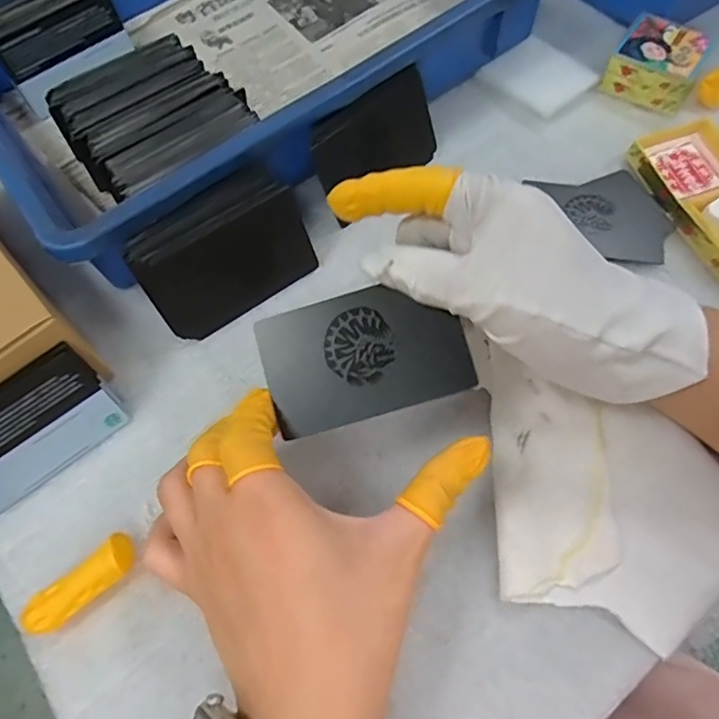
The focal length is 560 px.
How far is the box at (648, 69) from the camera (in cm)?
38.7
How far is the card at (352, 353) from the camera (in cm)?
23.6
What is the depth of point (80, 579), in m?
0.24
